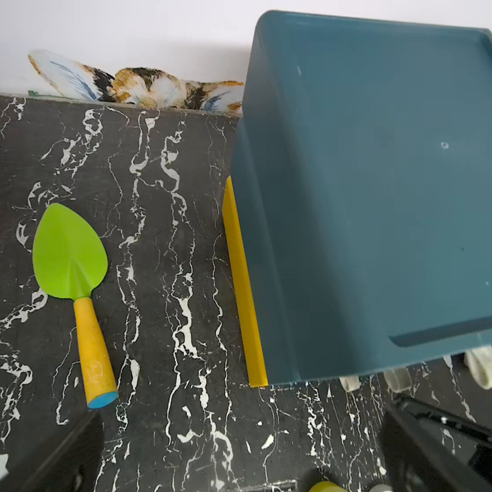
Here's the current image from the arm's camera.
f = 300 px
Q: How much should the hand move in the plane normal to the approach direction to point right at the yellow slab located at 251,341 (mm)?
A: Aligning the claw with the yellow slab located at 251,341 in the gripper's frame takes 7mm to the right and 99mm down.
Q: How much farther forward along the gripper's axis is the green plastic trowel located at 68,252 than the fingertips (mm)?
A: 230mm in the pointing direction.
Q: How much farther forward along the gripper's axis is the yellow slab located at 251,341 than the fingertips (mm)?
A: 150mm in the pointing direction.
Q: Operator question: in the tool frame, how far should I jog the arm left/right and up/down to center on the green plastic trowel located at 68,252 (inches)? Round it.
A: It's 8in to the left and 2in down in the gripper's frame.
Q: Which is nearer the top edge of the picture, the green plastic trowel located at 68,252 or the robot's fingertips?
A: The green plastic trowel located at 68,252 is closer to the top edge than the robot's fingertips.
